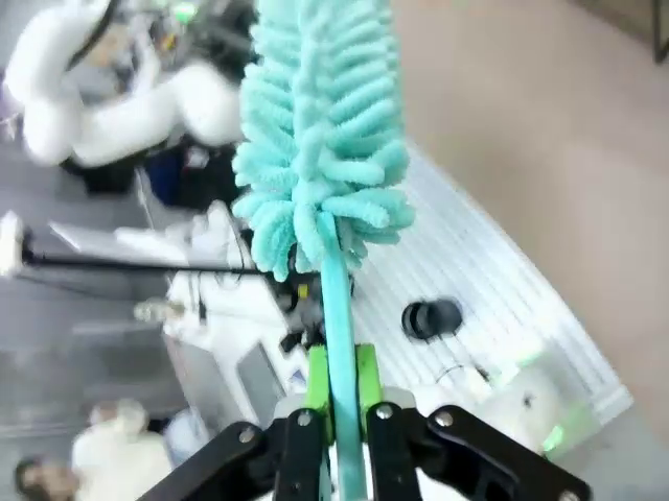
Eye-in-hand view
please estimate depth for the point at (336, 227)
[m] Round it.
~0.14m

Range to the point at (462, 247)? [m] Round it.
~0.58m

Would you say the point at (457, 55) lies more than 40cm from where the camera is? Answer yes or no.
yes

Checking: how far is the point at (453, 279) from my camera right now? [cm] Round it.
~59cm

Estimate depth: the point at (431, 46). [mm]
~612mm

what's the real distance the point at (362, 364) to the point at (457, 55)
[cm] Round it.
~63cm

